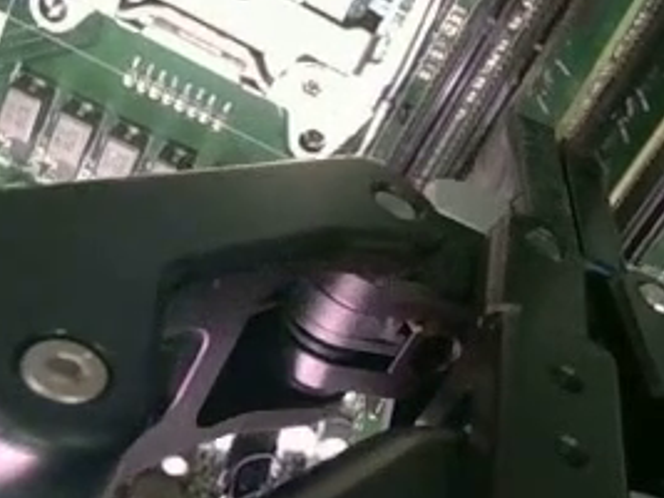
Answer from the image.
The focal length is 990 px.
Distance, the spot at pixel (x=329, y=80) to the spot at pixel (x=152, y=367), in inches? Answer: approximately 4.8 in
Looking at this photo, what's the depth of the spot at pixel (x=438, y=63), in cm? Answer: approximately 19.3 cm
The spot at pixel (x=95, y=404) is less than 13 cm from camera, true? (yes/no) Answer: yes
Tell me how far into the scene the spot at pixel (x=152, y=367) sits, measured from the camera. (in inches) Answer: approximately 3.2 in
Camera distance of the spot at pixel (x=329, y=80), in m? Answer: approximately 0.196 m
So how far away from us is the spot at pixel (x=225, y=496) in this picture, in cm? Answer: approximately 23.7 cm
